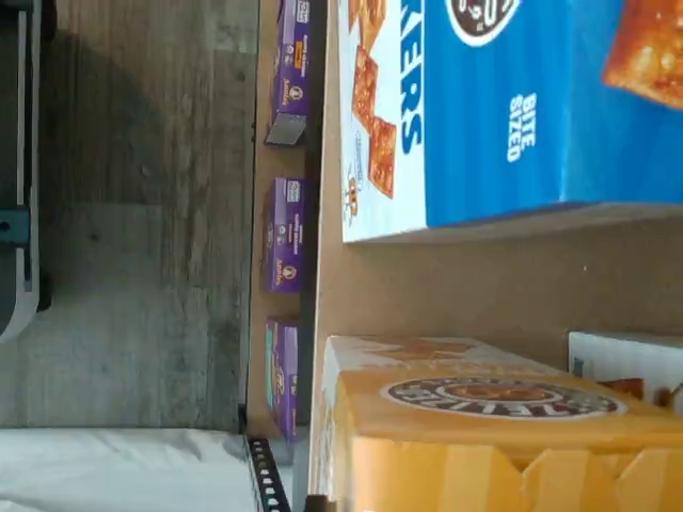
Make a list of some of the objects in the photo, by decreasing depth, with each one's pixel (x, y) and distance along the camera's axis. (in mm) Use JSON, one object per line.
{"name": "white cloth", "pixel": [42, 469], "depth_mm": 931}
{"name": "purple box", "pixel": [282, 335], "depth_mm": 794}
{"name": "purple box", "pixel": [289, 100], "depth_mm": 774}
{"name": "purple box", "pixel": [283, 207], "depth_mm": 770}
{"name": "gray metal cart", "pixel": [32, 298], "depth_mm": 719}
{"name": "white box", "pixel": [649, 367], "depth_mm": 281}
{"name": "blue cracker box", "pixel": [454, 112], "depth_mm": 172}

